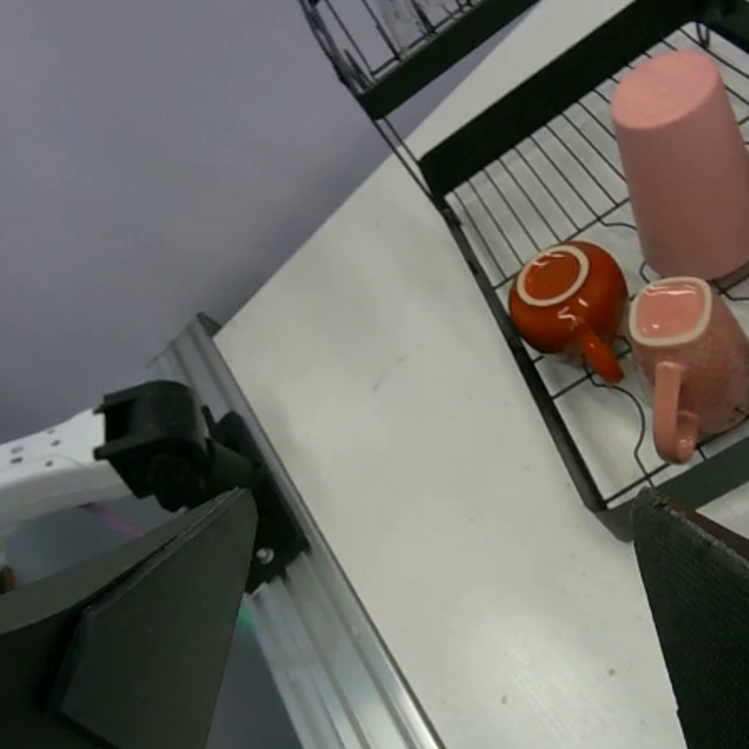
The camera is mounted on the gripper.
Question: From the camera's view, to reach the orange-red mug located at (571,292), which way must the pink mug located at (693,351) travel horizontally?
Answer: left

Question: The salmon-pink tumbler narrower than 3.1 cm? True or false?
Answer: false

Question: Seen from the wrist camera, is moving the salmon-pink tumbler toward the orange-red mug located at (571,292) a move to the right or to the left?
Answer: left

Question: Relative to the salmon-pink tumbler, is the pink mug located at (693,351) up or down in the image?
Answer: down

